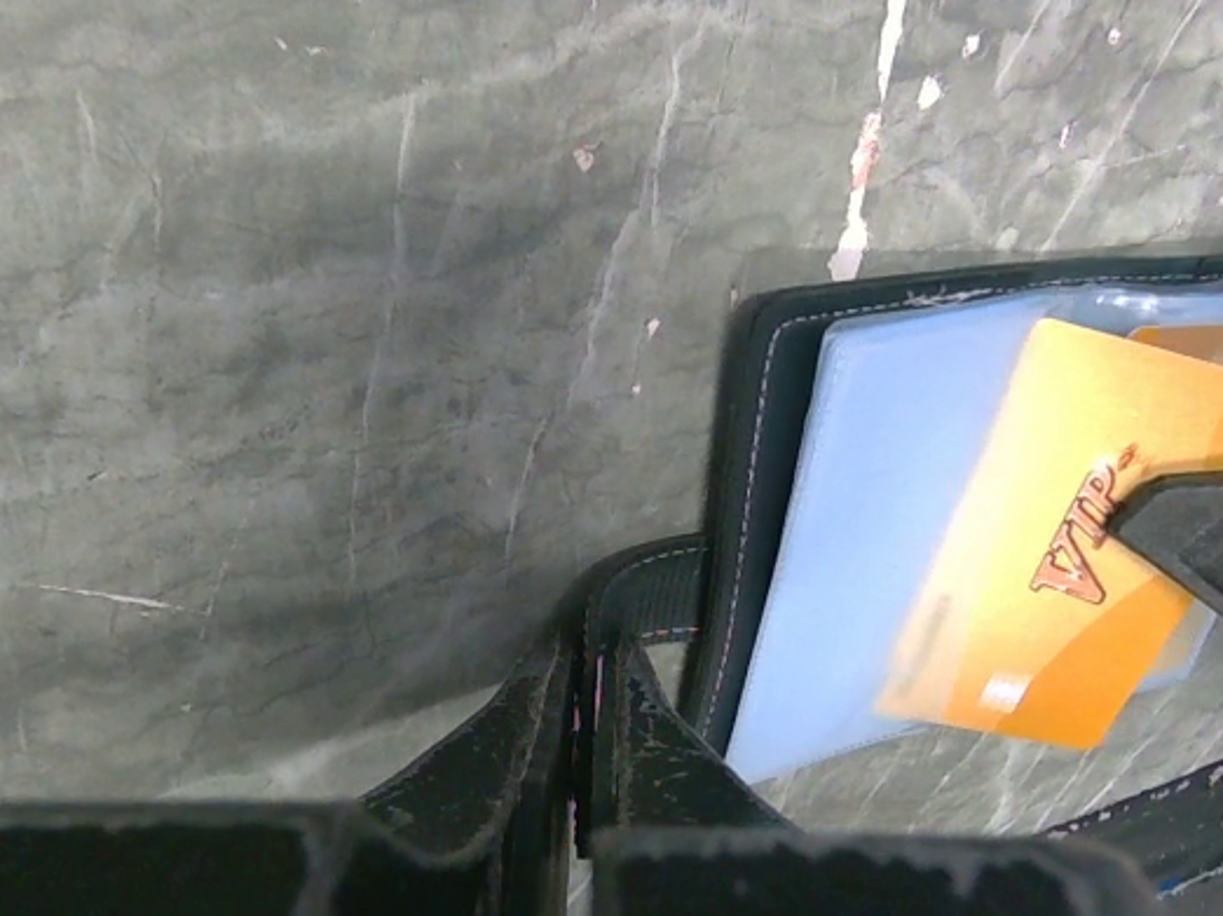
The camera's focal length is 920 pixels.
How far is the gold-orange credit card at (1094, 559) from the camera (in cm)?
18.6
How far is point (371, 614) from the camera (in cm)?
13.3
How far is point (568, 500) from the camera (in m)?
0.139
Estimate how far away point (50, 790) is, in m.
0.125
